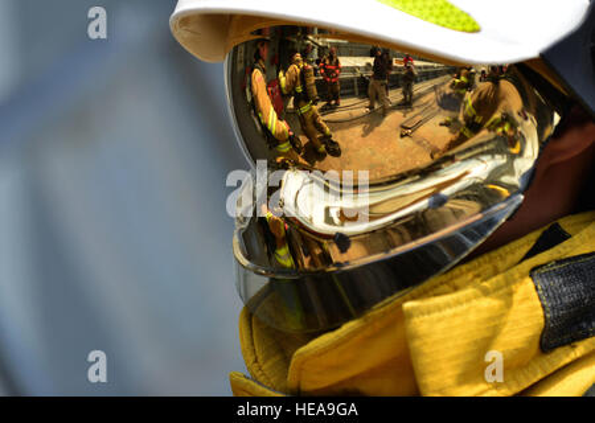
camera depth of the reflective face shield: 47 cm
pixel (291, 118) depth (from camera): 48 cm
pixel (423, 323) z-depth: 43 cm
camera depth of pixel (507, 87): 45 cm
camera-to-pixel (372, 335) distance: 46 cm
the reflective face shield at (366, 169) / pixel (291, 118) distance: 6 cm
